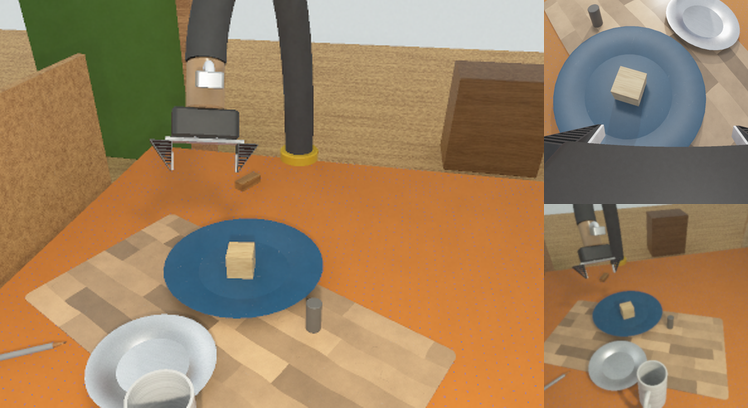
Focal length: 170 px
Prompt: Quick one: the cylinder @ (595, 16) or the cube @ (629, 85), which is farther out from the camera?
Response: the cylinder

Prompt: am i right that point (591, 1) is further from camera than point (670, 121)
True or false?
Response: true

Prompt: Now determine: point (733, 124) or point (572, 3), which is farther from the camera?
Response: point (572, 3)

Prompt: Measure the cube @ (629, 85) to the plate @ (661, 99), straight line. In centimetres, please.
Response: 6.5 cm

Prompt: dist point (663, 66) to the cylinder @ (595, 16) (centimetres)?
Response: 15.8 cm

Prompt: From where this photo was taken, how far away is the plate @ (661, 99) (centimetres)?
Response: 28.4 cm

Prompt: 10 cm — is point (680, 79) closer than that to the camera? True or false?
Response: false

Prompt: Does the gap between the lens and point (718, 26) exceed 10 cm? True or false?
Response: true

